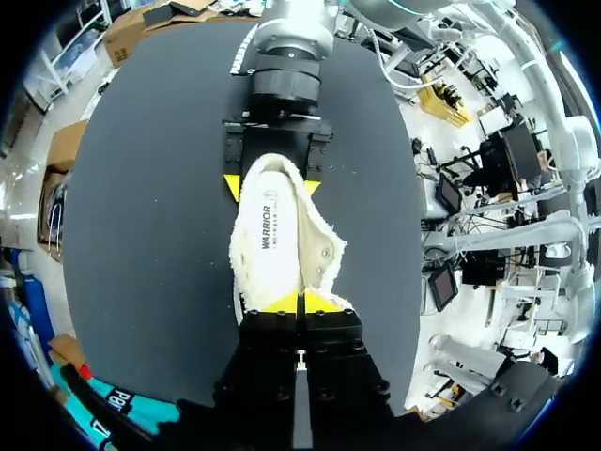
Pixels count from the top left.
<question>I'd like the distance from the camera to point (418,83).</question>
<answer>1.213 m</answer>
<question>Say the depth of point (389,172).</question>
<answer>0.325 m</answer>
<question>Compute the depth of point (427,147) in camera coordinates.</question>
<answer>1.490 m</answer>
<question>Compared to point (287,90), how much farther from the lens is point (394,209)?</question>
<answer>0.162 m</answer>
